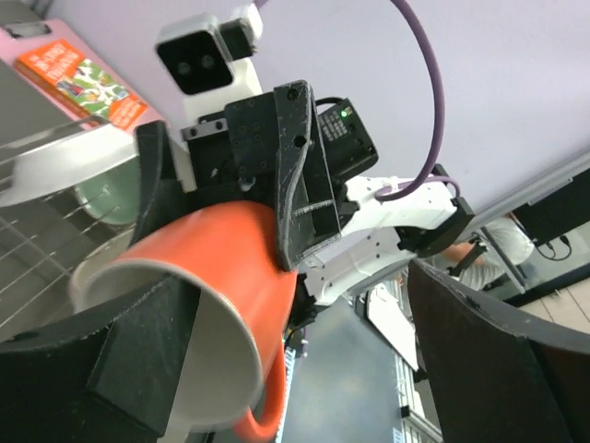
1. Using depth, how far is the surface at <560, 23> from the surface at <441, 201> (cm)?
48.9 cm.
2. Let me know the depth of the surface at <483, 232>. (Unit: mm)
981 mm.
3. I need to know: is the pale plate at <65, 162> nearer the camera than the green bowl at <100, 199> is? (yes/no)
Yes.
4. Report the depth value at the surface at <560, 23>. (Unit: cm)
65.8 cm.
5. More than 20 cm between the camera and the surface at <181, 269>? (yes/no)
No.
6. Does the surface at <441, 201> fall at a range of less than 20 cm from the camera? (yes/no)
No.
